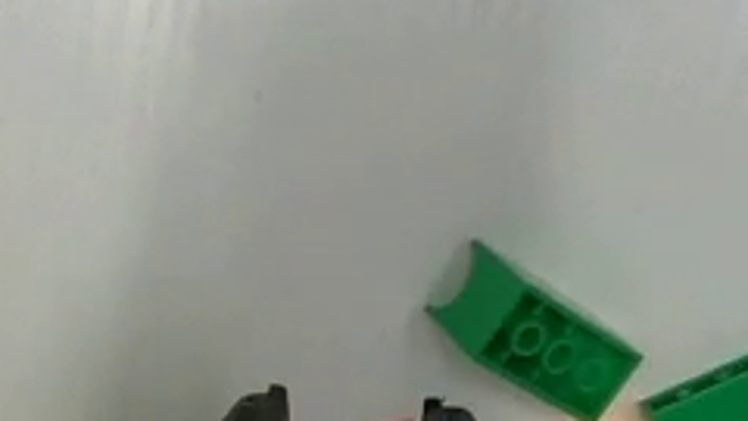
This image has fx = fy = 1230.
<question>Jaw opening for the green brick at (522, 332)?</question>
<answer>1.6 cm</answer>
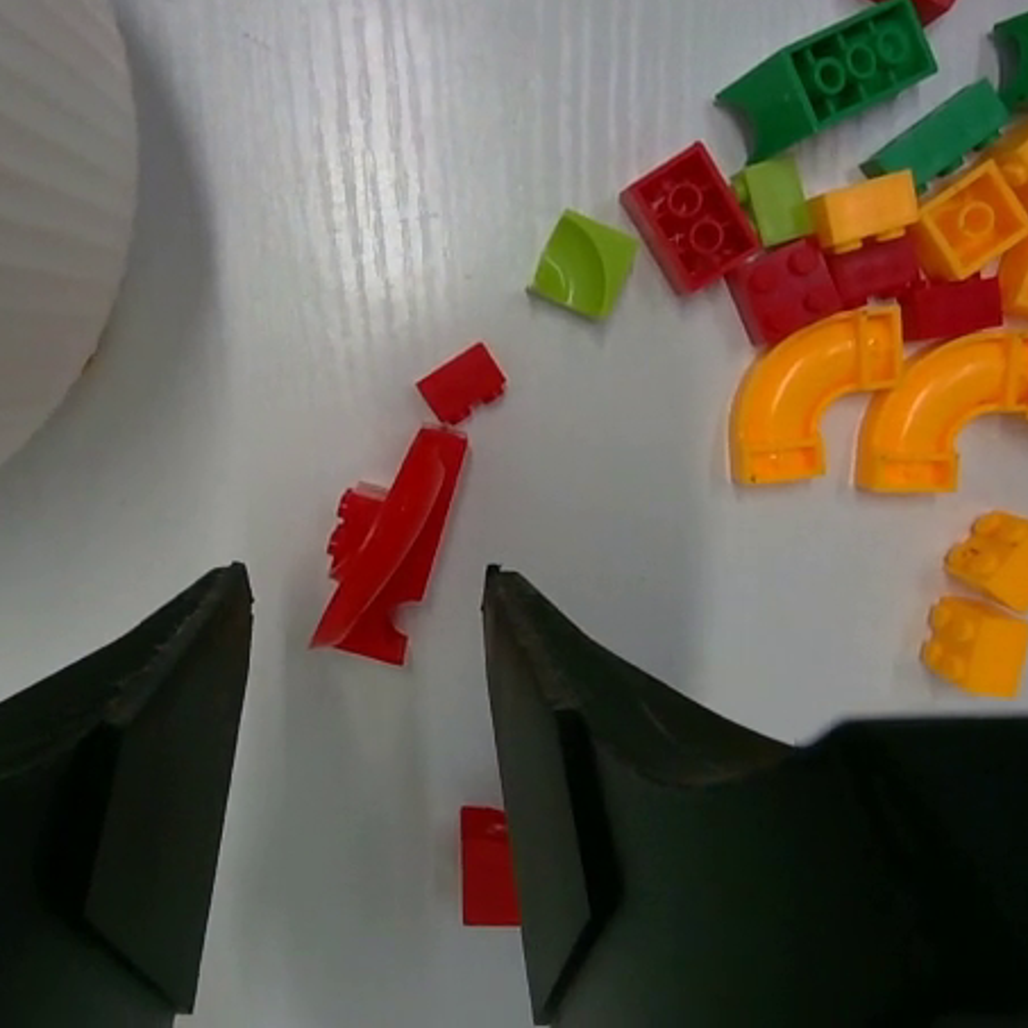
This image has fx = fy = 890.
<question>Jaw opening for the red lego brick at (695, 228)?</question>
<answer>1.7 cm</answer>
